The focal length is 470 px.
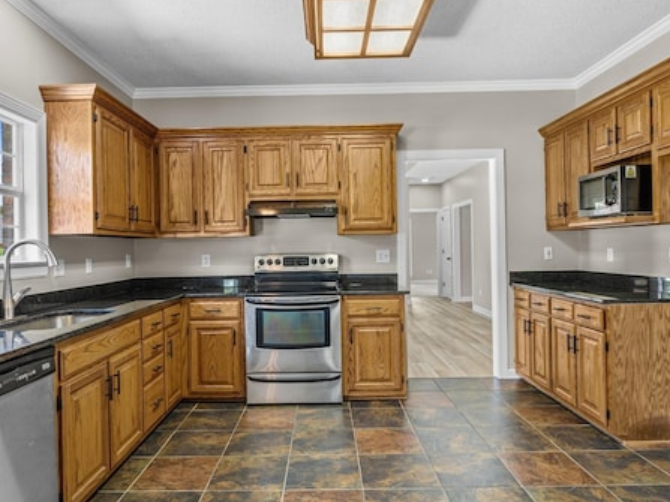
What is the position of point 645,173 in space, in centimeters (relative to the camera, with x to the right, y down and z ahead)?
(201, -51, 315)

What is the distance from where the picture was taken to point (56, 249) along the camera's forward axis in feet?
9.84

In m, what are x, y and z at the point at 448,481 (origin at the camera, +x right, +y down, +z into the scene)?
(0.61, 1.24, 2.55)

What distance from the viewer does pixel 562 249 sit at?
14.7ft

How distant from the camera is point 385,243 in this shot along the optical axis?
4.42 meters

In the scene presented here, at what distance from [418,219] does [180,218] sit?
8.75 m

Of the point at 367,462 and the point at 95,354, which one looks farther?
the point at 367,462

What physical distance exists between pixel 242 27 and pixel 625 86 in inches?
103

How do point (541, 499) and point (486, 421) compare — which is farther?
point (486, 421)

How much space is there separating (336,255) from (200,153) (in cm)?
151

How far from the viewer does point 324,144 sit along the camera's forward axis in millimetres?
4036

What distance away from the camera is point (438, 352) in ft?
18.0

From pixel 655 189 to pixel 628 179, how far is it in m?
0.16

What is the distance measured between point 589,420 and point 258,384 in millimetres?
2399

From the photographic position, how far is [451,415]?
139 inches

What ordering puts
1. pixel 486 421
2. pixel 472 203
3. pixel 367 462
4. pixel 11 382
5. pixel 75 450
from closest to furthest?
pixel 11 382
pixel 75 450
pixel 367 462
pixel 486 421
pixel 472 203

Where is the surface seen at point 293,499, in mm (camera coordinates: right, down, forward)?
(-215, 1254, 2357)

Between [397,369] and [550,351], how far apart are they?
1.19 metres

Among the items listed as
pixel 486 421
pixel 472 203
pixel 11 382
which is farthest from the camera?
pixel 472 203

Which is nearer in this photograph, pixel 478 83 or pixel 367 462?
pixel 367 462

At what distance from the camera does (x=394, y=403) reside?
12.4 ft

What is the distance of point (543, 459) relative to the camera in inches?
111

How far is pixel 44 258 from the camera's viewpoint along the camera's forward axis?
289cm
